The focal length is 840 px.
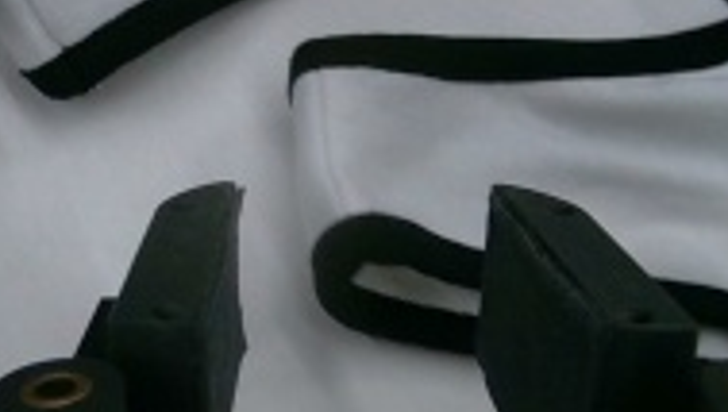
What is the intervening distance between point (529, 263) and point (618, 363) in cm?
1.7

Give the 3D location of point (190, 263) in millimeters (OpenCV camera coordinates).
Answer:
(-17, 6, 81)

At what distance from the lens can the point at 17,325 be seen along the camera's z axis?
5.75 inches

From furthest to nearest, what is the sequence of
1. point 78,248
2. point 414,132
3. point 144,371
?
point 414,132 > point 78,248 > point 144,371

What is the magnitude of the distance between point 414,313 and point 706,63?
9.2 centimetres

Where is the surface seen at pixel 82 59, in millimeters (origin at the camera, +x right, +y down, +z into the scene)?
(-58, -30, 167)

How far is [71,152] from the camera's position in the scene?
160 mm

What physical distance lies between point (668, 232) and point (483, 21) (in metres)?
0.060

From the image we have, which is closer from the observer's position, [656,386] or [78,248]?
[656,386]

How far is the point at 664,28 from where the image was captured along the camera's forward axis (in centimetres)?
19.8

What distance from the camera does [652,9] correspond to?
19.9 cm

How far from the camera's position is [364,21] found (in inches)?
7.23

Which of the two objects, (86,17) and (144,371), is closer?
(144,371)

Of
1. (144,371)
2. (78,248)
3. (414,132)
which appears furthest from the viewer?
(414,132)

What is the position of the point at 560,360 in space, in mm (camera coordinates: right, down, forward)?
(18, 14, 78)

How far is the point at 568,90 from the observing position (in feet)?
0.610

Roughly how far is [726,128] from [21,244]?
15.0cm

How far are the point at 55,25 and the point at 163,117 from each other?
0.032 metres

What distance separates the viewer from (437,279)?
16.2 cm

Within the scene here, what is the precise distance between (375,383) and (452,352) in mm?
16

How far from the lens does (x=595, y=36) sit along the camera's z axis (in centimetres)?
19.3

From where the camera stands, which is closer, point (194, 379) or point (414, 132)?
point (194, 379)

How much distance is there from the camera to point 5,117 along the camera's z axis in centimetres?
16.0
